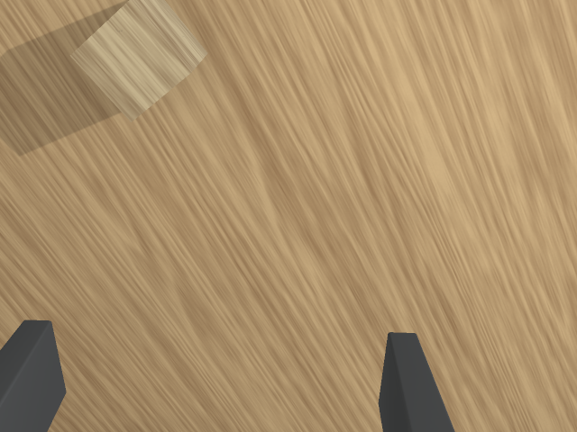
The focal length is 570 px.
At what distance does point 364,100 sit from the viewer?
7.88 inches

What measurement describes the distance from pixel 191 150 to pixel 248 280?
61 mm

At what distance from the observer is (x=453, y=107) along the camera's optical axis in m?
0.199

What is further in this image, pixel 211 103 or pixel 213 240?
pixel 213 240

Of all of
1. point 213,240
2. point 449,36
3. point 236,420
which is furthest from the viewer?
point 236,420

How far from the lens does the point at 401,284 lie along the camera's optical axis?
9.27 inches

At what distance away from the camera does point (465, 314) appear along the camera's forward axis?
9.47 inches

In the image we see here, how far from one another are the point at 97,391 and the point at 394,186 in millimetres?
174

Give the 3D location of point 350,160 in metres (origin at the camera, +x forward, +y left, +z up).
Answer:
(0.211, -0.023, 0.020)

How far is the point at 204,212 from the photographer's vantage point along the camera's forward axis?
0.225m

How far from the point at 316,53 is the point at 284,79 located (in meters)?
0.014

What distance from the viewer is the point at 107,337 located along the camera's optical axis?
0.259 m

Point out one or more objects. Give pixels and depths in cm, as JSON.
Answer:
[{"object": "cube", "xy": [140, 55], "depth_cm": 17.1}]

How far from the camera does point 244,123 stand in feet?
0.679

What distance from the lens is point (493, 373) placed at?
25.5cm

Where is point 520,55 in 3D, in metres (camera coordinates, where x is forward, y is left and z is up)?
(0.190, -0.077, 0.053)

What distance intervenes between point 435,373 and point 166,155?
0.152 m
